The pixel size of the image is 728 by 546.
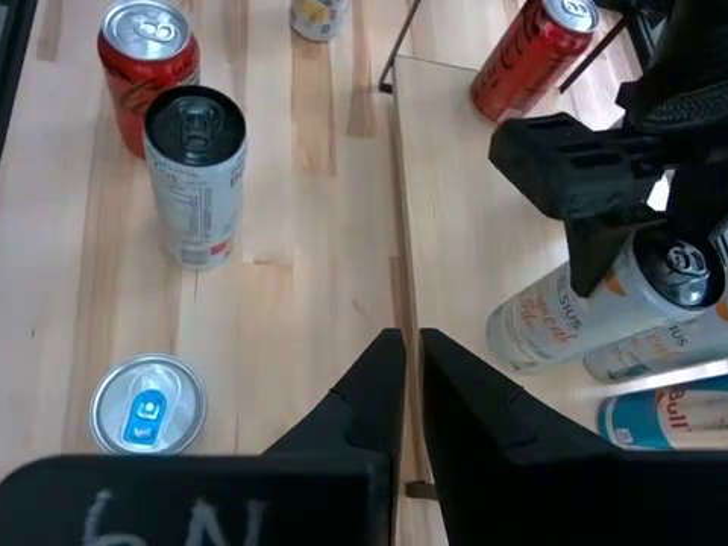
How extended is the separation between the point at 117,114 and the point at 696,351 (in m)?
0.450

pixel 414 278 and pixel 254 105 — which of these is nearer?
pixel 414 278

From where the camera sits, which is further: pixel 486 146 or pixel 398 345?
pixel 486 146

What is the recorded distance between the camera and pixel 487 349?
39.9cm

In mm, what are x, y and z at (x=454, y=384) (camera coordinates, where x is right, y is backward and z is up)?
(14, -77, -17)

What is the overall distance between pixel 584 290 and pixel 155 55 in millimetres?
303

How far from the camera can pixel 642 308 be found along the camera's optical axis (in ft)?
0.790

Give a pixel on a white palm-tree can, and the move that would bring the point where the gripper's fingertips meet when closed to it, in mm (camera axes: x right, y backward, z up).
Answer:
(196,179), offset (-106, -166, 70)

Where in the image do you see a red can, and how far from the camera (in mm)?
(147,49), 322 mm

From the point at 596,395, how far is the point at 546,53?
288mm

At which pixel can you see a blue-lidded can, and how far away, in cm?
(147, 408), 23.7 cm

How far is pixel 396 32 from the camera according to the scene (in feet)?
1.858

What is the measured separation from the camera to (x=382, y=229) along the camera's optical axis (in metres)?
0.464

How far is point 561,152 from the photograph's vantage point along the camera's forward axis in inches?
7.36

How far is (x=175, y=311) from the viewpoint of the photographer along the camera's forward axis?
0.385m

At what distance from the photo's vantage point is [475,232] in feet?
1.436

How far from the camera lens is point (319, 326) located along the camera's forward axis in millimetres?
413

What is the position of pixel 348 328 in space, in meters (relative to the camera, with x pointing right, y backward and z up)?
(-0.013, -0.420, -0.047)

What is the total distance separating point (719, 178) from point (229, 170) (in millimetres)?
257

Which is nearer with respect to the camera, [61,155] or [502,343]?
[502,343]
